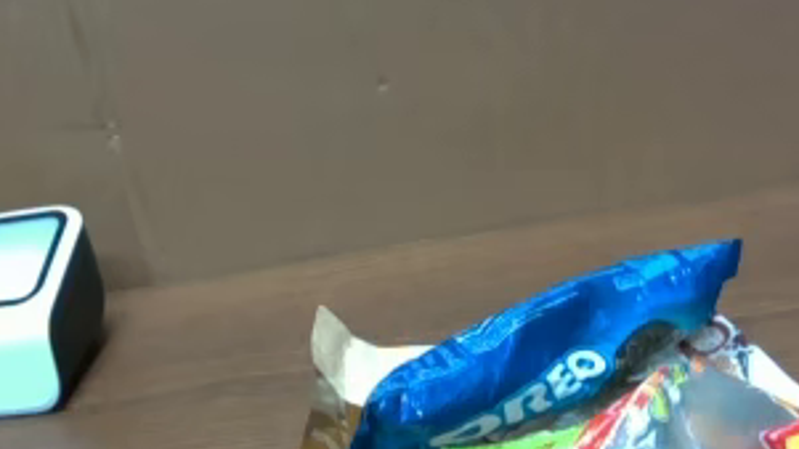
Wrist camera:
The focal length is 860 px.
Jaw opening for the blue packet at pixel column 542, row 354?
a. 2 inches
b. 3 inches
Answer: a
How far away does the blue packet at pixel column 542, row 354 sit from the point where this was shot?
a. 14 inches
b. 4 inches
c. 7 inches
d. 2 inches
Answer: a
